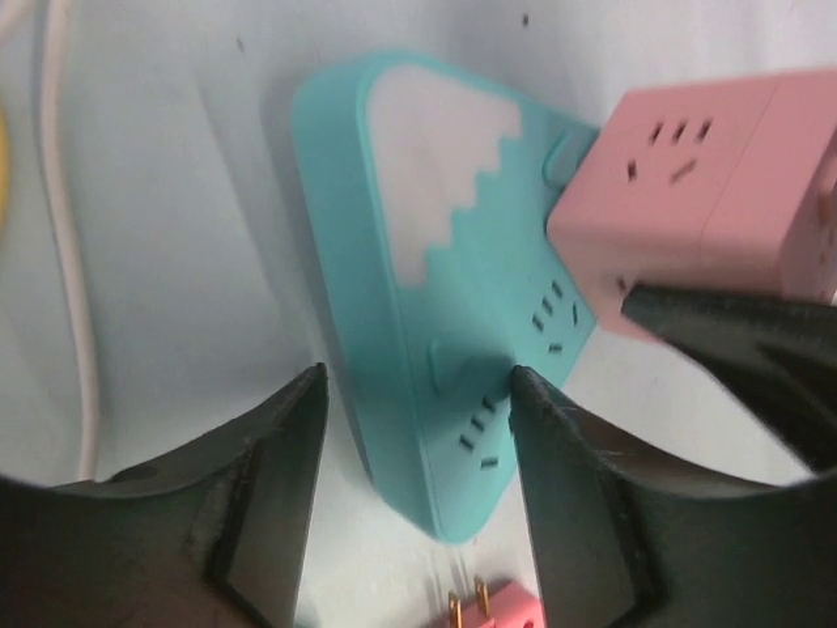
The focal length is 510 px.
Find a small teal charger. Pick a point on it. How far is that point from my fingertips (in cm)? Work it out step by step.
Where the fingertips would meet: at (416, 378), depth ≈ 14.9 cm
Small teal charger: at (434, 169), depth ≈ 11.9 cm
Ahead = object depth − fingertip depth = 11.9 − 14.9 = -3.0 cm
Right of the fingertips ≈ 0.5 cm
Down from the fingertips ≈ -5.2 cm
Distance = √(ahead² + right² + down²) = √((-3.0)² + 0.5² + (-5.2)²) = 6.0 cm
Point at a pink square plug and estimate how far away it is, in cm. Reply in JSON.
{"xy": [704, 186], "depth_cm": 12.3}
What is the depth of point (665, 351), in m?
0.25
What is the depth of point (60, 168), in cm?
11.9
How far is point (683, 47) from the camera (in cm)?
23.4
